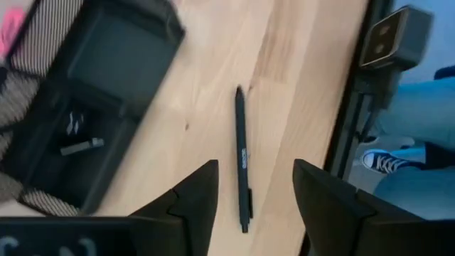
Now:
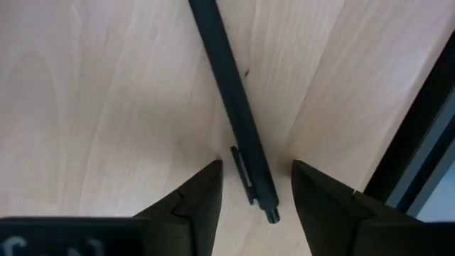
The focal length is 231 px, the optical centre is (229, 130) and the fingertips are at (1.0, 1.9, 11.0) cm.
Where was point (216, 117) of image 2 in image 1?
[235, 181]
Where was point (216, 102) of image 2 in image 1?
[235, 172]
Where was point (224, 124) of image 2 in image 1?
[237, 184]
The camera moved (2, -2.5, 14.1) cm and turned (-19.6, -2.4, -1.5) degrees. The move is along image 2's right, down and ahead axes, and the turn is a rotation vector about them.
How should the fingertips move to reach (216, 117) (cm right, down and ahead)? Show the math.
Match in image 1: (235, 181)
Lens distortion: small
With the camera's turn undone = (235, 181) rotated by (19.6, 2.4, 1.5) degrees = (244, 101)
Shift in x = 244 - 216 = 28 px
Pixels from centre = 244 - 229 = 15 px
Depth = (focal length × move right - pixels from centre × move ahead) / shift = (231 × 2 - 15 × 14.1) / 28 = (462 - 211.5) / 28 = 250.5 / 28 = 8.9 cm
Right of the camera = (x - centre x) × depth / focal length = (216 - 229) × 8.9 / 231 = -0.5 cm
Down from the camera = (y - centre y) × depth / focal length = (117 - 130) × 8.9 / 231 = -0.5 cm
Offset = (right, down, depth) - fingertips = (-0.5, -0.5, 8.9) - (1.0, 1.9, 11.0) = (-1.5, -2.4, -2.1) cm
If I closed now, would that point be between the fingertips? no
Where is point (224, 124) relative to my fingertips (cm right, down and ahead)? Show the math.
Match in image 1: (237, 184)
Lens distortion: small
With the camera's turn undone = (237, 184) rotated by (19.6, 2.4, 1.5) degrees = (246, 104)
Shift in x = 246 - 224 = 22 px
Pixels from centre = 246 - 229 = 17 px
Depth = (focal length × move right - pixels from centre × move ahead) / shift = (231 × 2 - 17 × 14.1) / 22 = (462 - 239.7) / 22 = 222.3 / 22 = 10.1 cm
Right of the camera = (x - centre x) × depth / focal length = (224 - 229) × 10.1 / 231 = -0.2 cm
Down from the camera = (y - centre y) × depth / focal length = (124 - 130) × 10.1 / 231 = -0.3 cm
Offset = (right, down, depth) - fingertips = (-0.2, -0.3, 10.1) - (1.0, 1.9, 11.0) = (-1.2, -2.2, -0.9) cm
If I closed now, would that point be between the fingertips? no
